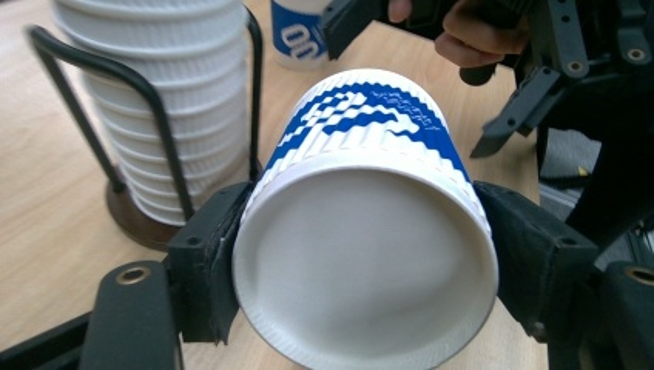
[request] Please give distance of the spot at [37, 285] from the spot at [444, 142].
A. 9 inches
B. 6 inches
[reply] A. 9 inches
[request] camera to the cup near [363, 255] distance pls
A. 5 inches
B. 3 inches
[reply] B. 3 inches
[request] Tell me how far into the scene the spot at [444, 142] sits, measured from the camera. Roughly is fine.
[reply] 3 inches
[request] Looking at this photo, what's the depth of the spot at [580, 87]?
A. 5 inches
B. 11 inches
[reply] A. 5 inches
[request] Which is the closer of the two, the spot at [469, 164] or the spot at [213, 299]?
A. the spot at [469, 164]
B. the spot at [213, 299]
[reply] B. the spot at [213, 299]
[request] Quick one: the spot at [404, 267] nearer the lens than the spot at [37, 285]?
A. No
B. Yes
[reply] B. Yes
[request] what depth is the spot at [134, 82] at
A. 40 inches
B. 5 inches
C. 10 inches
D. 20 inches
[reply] B. 5 inches
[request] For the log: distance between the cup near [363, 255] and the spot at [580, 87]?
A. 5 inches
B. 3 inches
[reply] A. 5 inches
